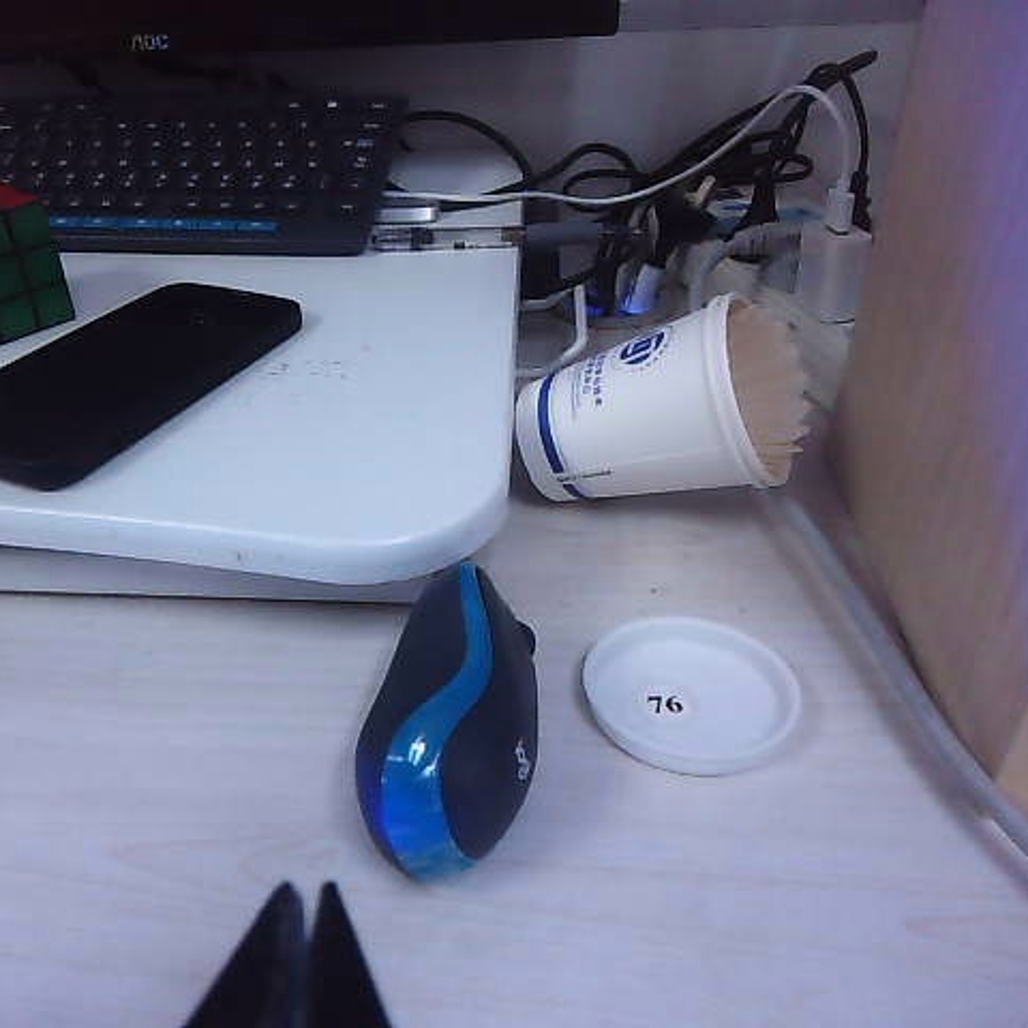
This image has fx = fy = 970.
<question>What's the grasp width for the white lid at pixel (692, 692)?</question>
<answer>2.8 inches</answer>
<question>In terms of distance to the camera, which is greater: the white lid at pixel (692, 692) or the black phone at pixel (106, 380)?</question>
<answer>the black phone</answer>
